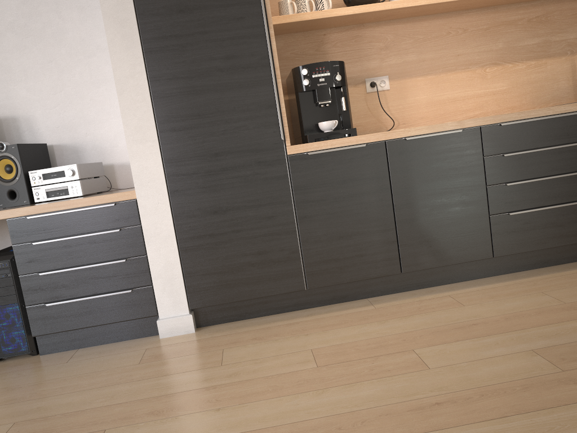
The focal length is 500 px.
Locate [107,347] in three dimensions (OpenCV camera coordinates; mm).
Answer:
(-901, 652, 2486)

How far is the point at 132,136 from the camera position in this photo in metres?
2.39

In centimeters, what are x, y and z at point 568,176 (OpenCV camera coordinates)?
(146, -21, 262)

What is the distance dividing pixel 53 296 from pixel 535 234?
247 centimetres

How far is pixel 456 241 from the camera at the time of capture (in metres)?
2.60

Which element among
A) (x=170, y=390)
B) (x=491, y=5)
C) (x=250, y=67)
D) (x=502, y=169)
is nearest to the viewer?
(x=170, y=390)

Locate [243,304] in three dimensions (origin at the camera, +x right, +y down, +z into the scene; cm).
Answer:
(-23, 46, 259)

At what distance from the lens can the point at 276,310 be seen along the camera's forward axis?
261 cm

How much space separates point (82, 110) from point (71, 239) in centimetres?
90

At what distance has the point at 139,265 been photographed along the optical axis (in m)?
2.47

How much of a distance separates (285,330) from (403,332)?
553 millimetres

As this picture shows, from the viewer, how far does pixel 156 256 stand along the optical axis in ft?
8.09

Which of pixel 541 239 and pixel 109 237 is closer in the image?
pixel 109 237

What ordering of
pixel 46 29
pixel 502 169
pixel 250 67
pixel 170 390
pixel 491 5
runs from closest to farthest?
pixel 170 390 → pixel 250 67 → pixel 502 169 → pixel 46 29 → pixel 491 5

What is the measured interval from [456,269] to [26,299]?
2.19m

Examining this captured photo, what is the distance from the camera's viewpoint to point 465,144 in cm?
255

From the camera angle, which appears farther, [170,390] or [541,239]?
[541,239]

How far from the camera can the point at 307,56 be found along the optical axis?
3.00 metres

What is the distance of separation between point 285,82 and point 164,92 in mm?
878

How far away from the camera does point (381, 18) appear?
117 inches

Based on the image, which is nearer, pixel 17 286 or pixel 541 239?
pixel 17 286

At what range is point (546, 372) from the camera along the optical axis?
1606 millimetres

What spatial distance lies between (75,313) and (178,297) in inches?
20.0
